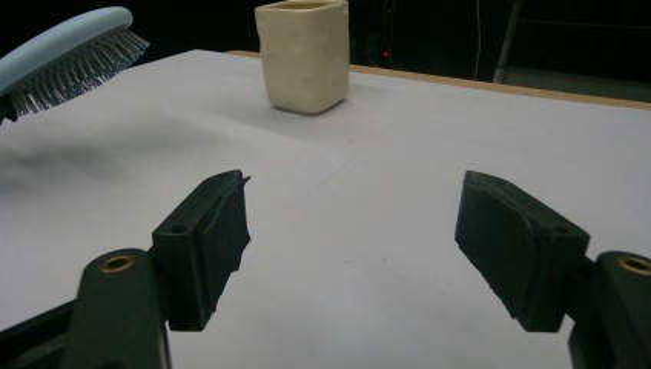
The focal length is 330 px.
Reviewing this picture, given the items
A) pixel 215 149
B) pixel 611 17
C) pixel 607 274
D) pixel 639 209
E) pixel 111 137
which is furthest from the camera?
pixel 611 17

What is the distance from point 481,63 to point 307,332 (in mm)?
1643

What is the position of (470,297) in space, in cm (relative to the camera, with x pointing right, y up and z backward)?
(7.5, -5.8, -17.0)

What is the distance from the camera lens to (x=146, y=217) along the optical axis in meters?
0.236

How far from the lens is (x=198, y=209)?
7.6cm

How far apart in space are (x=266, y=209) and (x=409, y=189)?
10.6 cm

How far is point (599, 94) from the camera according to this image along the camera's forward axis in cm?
135.5

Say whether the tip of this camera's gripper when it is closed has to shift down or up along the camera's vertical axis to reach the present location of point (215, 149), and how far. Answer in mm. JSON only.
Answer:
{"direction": "up", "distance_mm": 39}

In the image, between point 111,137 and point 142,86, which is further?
point 142,86

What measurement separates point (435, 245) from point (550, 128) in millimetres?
215

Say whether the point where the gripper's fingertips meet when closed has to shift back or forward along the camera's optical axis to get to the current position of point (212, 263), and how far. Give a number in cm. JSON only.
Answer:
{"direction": "back", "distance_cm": 3.8}

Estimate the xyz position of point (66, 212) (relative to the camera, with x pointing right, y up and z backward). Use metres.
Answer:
(-0.191, -0.021, -0.245)

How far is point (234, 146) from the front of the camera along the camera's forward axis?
321mm

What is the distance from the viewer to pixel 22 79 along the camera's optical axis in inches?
9.09

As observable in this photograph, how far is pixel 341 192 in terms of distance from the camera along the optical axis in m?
0.250

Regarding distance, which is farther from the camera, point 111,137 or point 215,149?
point 111,137

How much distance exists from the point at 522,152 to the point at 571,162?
36 mm

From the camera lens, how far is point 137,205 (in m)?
0.248

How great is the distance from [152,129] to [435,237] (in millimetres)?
314

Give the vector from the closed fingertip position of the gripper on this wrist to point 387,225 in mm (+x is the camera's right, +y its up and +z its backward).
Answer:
(32, -20, -106)

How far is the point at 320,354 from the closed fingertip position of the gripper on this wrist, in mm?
80

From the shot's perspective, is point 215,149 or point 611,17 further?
point 611,17

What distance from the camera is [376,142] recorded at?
313 mm

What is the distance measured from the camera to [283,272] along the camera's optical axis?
18.9 cm

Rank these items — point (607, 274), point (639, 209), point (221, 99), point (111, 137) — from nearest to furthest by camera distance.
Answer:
point (607, 274) → point (639, 209) → point (111, 137) → point (221, 99)

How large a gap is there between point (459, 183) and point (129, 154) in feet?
0.976

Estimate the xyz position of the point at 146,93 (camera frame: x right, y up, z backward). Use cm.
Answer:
(-25.3, 13.0, -47.1)
